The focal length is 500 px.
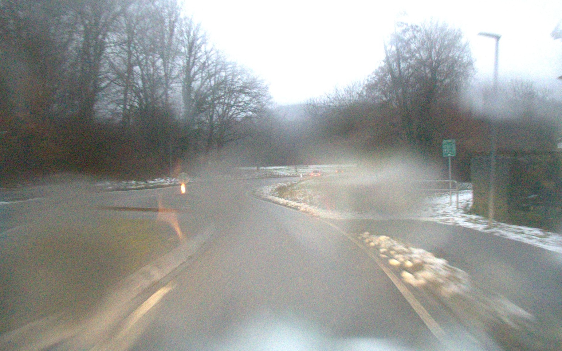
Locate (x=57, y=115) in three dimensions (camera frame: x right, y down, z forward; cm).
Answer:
(-1695, -431, 3752)

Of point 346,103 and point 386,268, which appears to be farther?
point 346,103

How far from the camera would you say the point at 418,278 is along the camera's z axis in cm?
750

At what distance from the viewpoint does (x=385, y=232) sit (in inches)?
483

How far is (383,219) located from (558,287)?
10.4 metres

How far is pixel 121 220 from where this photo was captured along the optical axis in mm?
13421

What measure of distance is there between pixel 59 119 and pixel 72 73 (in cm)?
353

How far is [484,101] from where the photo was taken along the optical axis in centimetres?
4926

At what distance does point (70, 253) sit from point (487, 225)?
1058cm

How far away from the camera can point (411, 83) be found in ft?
112

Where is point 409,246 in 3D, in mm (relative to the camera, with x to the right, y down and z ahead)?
(2542, 1342, 9840)

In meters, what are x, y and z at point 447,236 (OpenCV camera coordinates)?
(4.03, 1.41, 12.01)

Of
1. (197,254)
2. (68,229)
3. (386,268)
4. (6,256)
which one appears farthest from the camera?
(68,229)

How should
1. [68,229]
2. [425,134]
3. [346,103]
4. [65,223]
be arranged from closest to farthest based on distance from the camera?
[68,229]
[65,223]
[425,134]
[346,103]

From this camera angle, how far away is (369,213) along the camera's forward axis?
67.0ft

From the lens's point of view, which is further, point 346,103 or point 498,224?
point 346,103

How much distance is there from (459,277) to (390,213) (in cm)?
1303

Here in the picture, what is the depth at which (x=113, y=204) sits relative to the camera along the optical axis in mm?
18656

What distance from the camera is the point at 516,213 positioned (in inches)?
615

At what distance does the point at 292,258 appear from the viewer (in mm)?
9032

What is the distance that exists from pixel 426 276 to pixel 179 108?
70414mm

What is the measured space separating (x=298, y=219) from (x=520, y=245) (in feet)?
27.2
